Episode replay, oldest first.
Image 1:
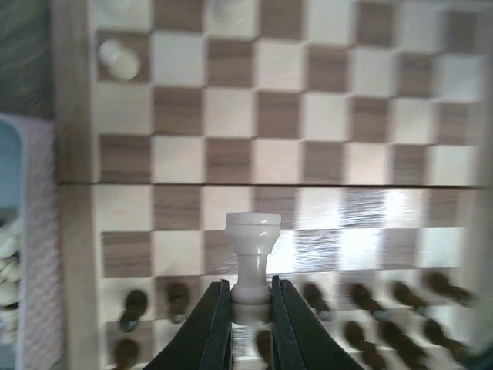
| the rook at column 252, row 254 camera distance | 9 cm |
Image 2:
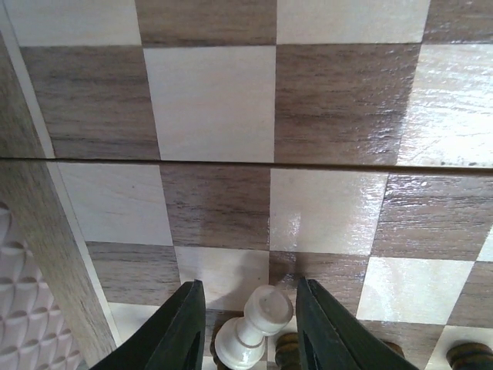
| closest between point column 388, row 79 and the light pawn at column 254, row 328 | point column 388, row 79 |
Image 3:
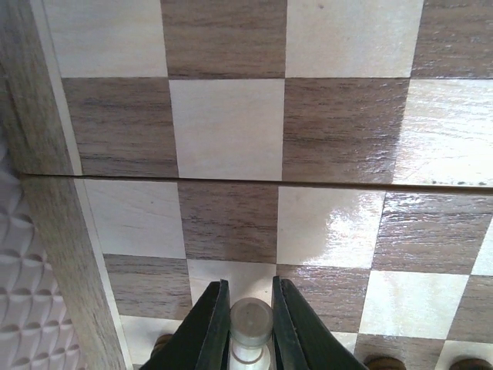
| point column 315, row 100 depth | 8 cm |
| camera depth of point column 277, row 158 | 9 cm |
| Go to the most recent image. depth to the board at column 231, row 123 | 8 cm |
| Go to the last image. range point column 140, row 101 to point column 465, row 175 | 9 cm |
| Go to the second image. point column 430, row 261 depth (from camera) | 9 cm |
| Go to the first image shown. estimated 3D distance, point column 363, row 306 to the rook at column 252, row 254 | 15 cm |
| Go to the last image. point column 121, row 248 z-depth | 10 cm |
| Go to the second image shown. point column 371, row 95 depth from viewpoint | 7 cm |
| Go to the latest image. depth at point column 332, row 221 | 9 cm |
